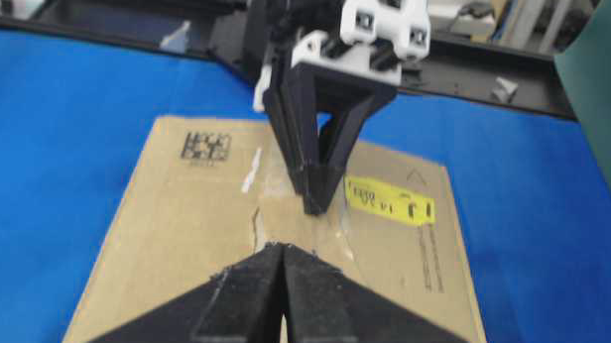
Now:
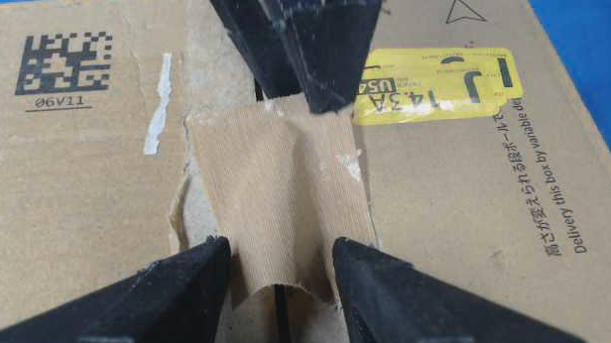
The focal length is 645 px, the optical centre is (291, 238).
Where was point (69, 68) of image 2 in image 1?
[208, 149]
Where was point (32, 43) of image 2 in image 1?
[190, 135]
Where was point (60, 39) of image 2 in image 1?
[204, 135]
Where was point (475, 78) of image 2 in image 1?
[413, 207]
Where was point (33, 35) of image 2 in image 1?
[191, 132]
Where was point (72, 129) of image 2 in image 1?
[206, 175]
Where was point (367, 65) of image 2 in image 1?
[360, 187]
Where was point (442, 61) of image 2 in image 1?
[400, 194]
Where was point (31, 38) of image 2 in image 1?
[190, 133]
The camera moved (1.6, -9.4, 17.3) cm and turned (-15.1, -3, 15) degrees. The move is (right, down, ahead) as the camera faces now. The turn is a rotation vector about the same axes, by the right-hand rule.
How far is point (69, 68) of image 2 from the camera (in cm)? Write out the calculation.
Same point in image 1: (208, 149)
Lens distortion: small
Without the rotation = (208, 149) rotated by (15.1, 3, -15) degrees = (193, -9)
Shift in x = 193 - 69 = 124 px
Pixels from centre = 193 - 291 = -98 px
Depth = (focal length * move right - pixels from centre * move ahead) / shift = (645 * 1.6 - (-98) * 17.3) / 124 = (1032 - (-1695.4)) / 124 = 2727.4 / 124 = 22.0 cm
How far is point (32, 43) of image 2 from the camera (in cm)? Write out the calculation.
Same point in image 1: (190, 135)
Lens distortion: small
Without the rotation = (190, 135) rotated by (15.1, 3, -15) degrees = (170, -19)
Shift in x = 170 - 32 = 138 px
Pixels from centre = 170 - 291 = -121 px
Depth = (focal length * move right - pixels from centre * move ahead) / shift = (645 * 1.6 - (-121) * 17.3) / 138 = (1032 - (-2093.3)) / 138 = 3125.3 / 138 = 22.6 cm
